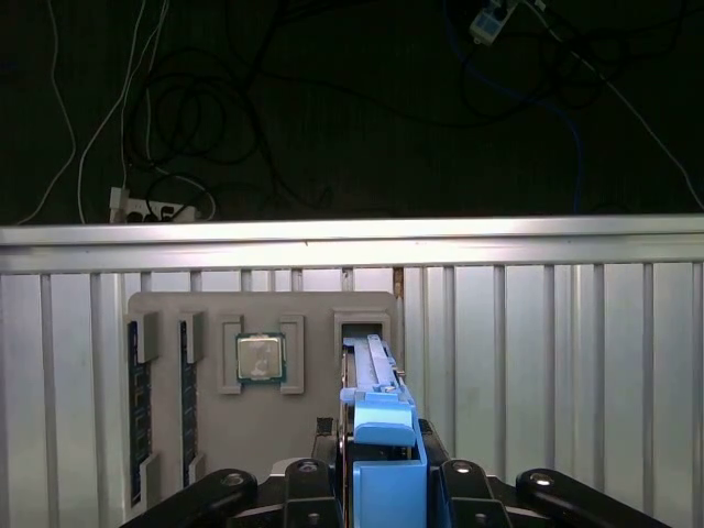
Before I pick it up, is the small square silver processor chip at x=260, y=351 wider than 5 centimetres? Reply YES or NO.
NO
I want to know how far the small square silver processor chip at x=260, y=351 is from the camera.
approximately 32.0 centimetres
